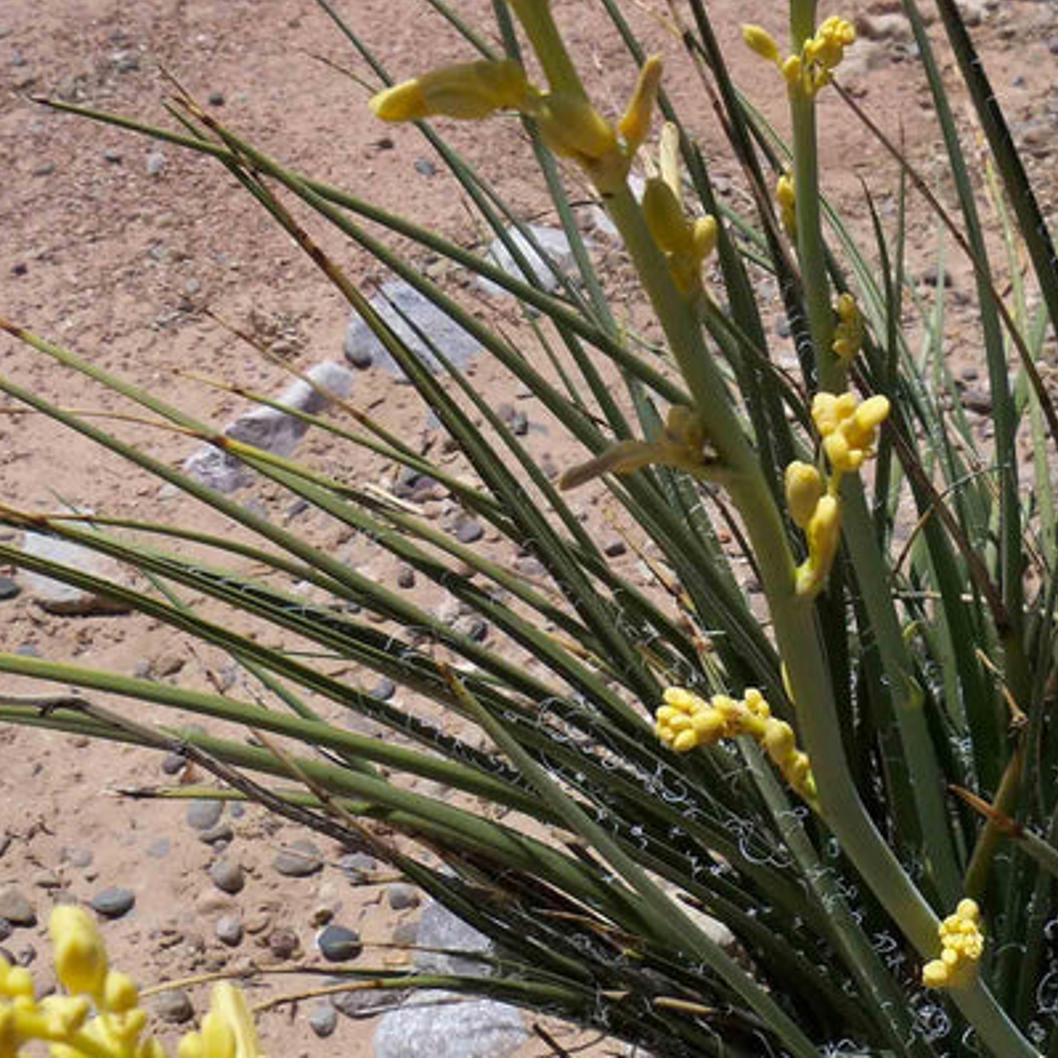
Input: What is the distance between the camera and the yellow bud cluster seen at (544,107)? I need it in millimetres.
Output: 607 mm
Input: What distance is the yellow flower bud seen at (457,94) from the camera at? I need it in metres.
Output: 0.614 m
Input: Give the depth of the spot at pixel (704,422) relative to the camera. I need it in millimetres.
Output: 650 mm
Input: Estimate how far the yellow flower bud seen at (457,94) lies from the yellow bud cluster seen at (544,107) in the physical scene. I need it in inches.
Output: 0.9 in
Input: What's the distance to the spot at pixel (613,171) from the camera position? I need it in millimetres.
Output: 623 mm
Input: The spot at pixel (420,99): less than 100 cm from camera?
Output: yes
